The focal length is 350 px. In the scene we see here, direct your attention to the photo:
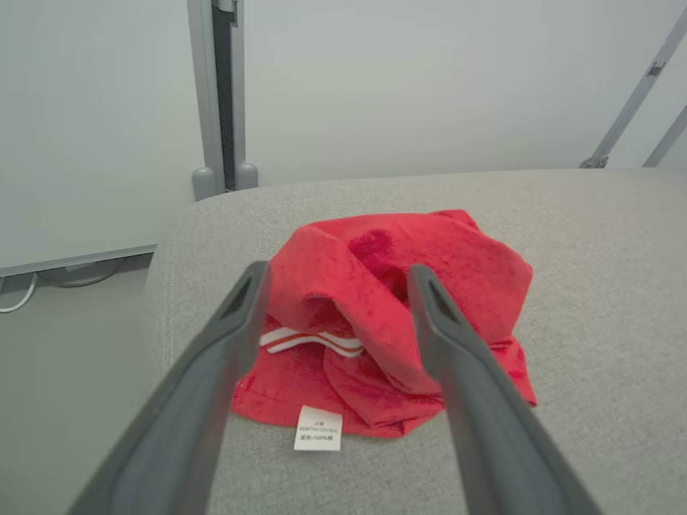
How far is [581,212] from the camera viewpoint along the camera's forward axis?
434 millimetres

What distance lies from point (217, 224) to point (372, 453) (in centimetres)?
24.9

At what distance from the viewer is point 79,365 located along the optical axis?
565 millimetres

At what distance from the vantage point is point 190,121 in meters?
0.555

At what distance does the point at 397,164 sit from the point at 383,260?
0.657 meters

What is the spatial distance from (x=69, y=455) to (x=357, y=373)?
521mm

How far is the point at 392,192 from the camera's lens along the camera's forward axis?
416 millimetres

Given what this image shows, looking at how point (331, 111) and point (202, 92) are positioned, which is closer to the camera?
point (202, 92)

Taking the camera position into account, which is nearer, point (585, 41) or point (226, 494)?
point (226, 494)

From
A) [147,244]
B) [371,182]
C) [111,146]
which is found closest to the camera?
[371,182]

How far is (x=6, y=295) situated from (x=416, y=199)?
77.0cm

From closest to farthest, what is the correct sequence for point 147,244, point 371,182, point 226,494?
point 226,494 → point 371,182 → point 147,244

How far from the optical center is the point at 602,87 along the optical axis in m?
0.833

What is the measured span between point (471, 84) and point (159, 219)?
665 mm

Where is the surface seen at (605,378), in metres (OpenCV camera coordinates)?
(0.192, 0.089, 0.251)

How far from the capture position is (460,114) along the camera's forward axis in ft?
2.437

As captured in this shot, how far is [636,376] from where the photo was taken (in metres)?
0.256

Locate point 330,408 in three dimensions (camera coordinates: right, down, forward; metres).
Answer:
(-0.008, 0.090, 0.210)

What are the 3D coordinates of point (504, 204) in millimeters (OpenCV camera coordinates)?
(194, -64, 422)

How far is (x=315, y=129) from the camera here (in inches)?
25.52

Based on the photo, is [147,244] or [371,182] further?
[147,244]

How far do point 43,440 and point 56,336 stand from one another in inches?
7.36

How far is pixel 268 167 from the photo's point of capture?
669mm
